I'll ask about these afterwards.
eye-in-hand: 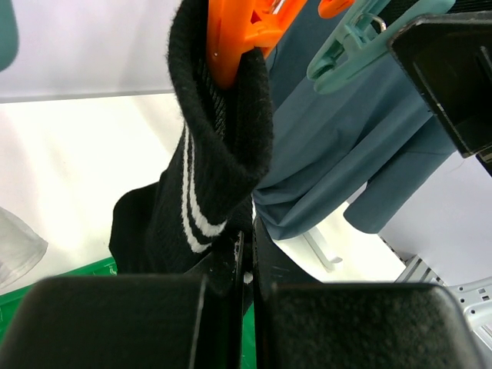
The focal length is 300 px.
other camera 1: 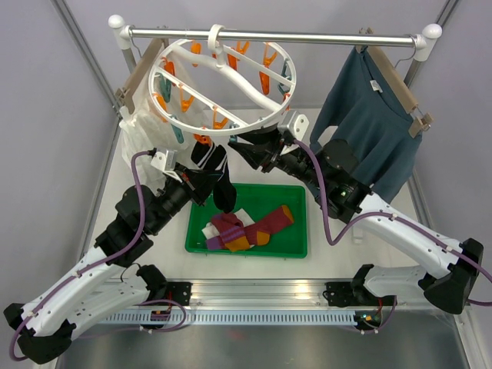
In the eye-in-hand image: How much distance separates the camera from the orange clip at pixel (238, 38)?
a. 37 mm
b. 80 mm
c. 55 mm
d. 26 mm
b
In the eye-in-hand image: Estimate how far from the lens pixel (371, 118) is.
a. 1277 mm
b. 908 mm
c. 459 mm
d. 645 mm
c
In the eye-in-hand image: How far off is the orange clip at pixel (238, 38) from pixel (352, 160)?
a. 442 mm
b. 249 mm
a
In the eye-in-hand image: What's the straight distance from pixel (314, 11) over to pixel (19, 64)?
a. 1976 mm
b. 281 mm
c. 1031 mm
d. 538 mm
d
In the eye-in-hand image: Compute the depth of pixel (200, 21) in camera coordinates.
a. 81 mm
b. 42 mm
a
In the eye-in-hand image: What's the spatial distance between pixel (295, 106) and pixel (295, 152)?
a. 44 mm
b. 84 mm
b
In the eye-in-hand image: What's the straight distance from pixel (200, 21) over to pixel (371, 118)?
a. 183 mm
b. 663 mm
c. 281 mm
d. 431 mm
d
